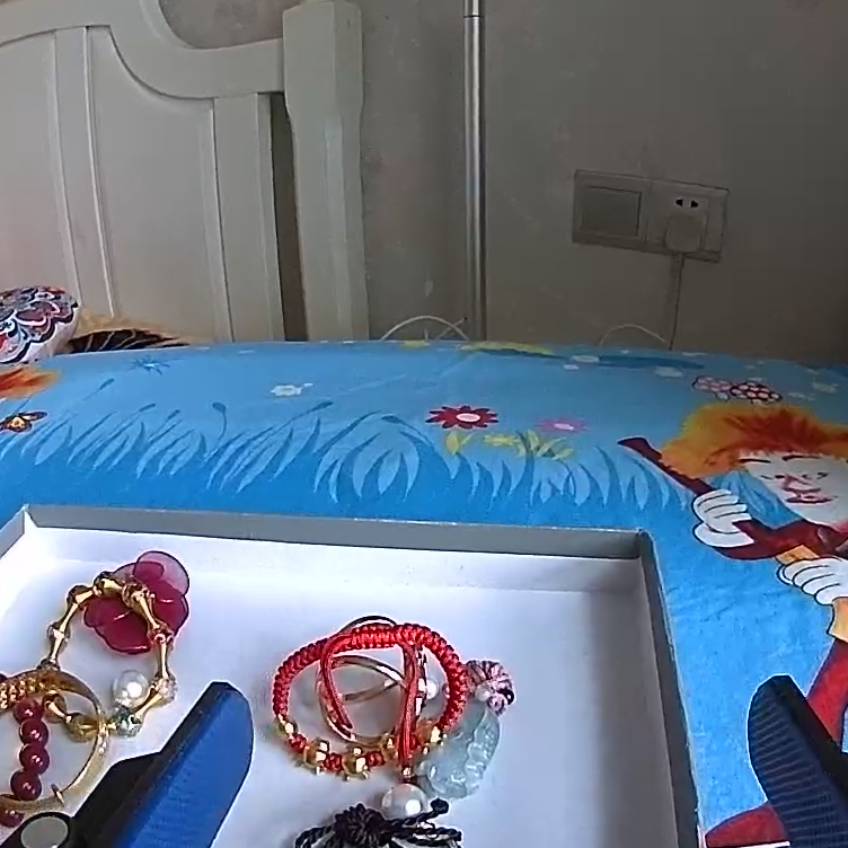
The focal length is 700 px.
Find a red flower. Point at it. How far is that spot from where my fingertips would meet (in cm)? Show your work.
Where the fingertips would meet: pixel (508, 701), depth ≈ 12.9 cm
Red flower: pixel (456, 417), depth ≈ 41.9 cm
Ahead = object depth - fingertip depth = 41.9 - 12.9 = 29.0 cm
Right of the fingertips ≈ -2.9 cm
Down from the fingertips ≈ -9.2 cm
Straight-line distance = √(ahead² + right² + down²) = √(29.0² + (-2.9)² + (-9.2)²) = 30.6 cm
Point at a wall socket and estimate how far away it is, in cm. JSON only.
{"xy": [676, 218], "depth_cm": 72.5}
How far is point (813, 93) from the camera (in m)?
0.602
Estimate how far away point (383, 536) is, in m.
0.275
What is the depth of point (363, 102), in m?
0.732
